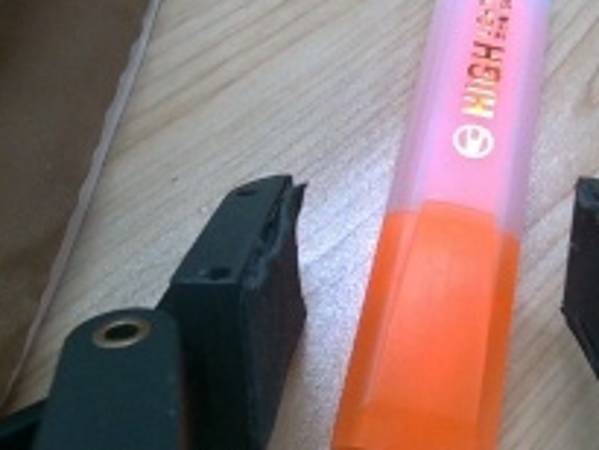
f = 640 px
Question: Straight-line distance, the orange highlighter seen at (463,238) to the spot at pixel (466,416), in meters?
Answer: 0.029 meters.

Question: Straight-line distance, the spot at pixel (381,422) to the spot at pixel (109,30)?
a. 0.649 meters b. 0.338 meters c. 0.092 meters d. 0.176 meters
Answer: c. 0.092 meters

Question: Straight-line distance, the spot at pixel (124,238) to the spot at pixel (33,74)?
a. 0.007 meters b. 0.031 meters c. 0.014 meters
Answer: b. 0.031 meters

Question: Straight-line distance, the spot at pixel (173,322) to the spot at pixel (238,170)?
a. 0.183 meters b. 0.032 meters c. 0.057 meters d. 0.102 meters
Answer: c. 0.057 meters

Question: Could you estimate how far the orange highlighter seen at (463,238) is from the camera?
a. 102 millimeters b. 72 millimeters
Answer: a. 102 millimeters

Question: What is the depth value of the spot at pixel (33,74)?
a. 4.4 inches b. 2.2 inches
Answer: a. 4.4 inches

